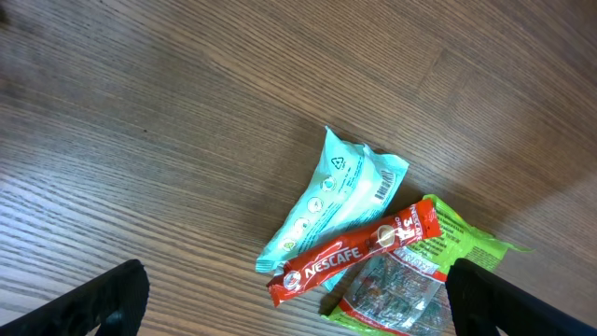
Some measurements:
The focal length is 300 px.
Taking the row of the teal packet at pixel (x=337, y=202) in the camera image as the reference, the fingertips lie below it.
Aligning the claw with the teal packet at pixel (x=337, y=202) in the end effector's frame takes 30 mm right and 51 mm down.
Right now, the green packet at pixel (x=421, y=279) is 232 mm from the gripper tips.
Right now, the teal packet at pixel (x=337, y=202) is 137 mm from the gripper tips.
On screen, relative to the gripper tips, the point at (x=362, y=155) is higher.
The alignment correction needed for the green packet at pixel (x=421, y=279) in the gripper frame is 116 mm right and 146 mm down.
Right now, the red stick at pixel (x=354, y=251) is 153 mm from the gripper tips.
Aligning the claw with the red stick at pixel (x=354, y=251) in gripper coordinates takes 45 mm right and 91 mm down.
